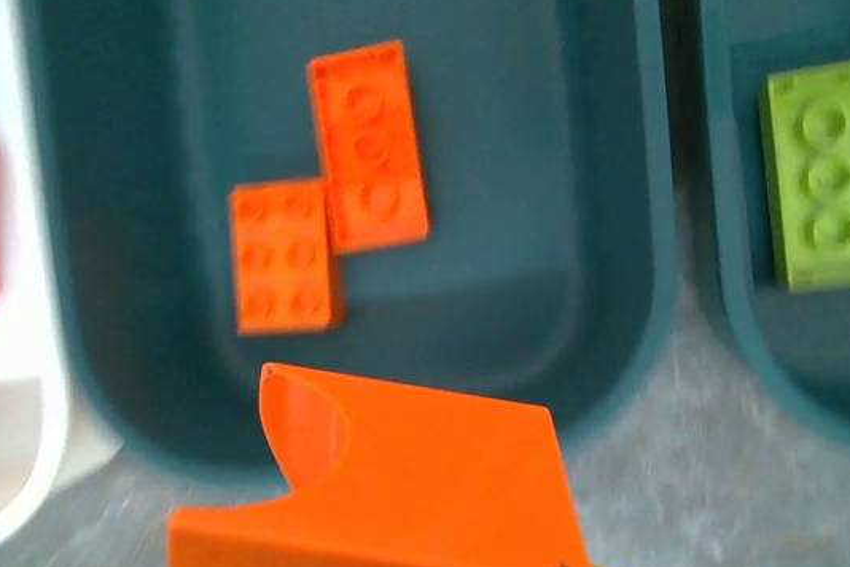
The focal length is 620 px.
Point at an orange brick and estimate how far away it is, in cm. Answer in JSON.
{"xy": [285, 271], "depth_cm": 20.7}
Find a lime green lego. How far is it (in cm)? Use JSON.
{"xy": [823, 115], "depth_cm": 18.8}
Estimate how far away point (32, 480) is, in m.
0.175
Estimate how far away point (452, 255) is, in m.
0.217
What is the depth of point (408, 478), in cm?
6.4
